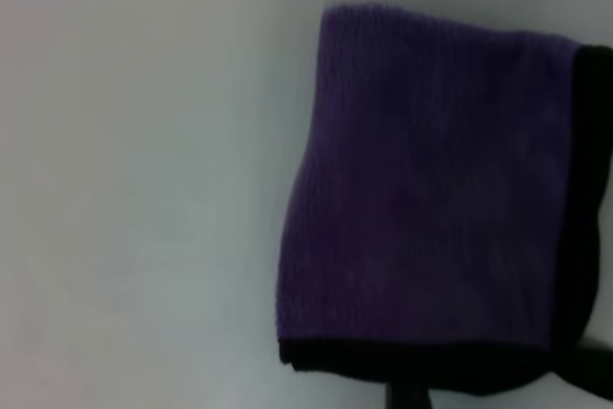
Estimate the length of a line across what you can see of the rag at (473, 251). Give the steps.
Real size ≈ 12.4 cm
Endpoints: (456, 389), (502, 31)
Apparent size = √((502 − 456)² + (389 − 31)²) = 361 px
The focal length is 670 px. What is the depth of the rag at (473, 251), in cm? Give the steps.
Distance = focal length × real size ÷ apparent size = 670 × 12.4 ÷ 361 = 23.0 cm
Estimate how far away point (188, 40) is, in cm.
22.2
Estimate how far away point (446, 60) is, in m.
0.219
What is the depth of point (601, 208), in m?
0.244
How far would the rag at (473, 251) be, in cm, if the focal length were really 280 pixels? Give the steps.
Distance = focal length × real size ÷ apparent size = 280 × 12.4 ÷ 361 = 9.6 cm
